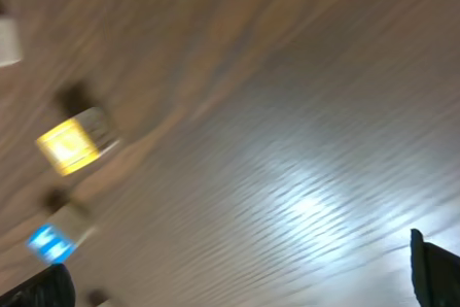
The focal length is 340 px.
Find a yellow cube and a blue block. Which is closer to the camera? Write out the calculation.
Yellow cube: at (66, 145), depth ≈ 21.9 cm
Blue block: at (50, 244), depth ≈ 26.1 cm
Comparison: 21.9 < 26.1
Closer: yellow cube
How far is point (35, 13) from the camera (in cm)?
21.7
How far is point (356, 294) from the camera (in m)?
0.264
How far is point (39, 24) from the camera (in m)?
0.219
